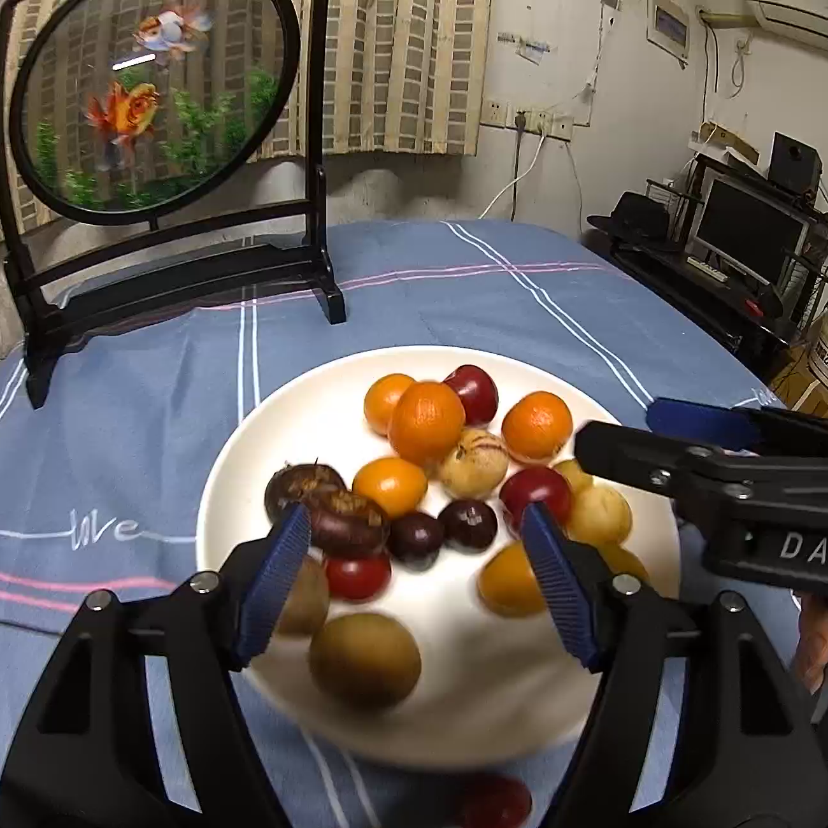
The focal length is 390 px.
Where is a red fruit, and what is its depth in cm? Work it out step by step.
Location: (475, 394)
Edges: (460, 366), (489, 422)
Apparent span = √((489 − 460)² + (422 − 366)²) = 63 px
Physical span ≈ 4.0 cm
Depth = focal length × physical span ÷ apparent span = 390 × 4.0 ÷ 63 = 24.8 cm
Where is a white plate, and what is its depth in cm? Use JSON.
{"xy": [261, 446], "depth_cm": 21.5}
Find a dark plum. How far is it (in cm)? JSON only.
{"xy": [467, 523], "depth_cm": 18.1}
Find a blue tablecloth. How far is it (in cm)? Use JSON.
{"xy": [115, 446], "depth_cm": 22.3}
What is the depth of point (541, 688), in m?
0.136
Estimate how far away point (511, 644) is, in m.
0.157
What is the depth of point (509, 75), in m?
0.802
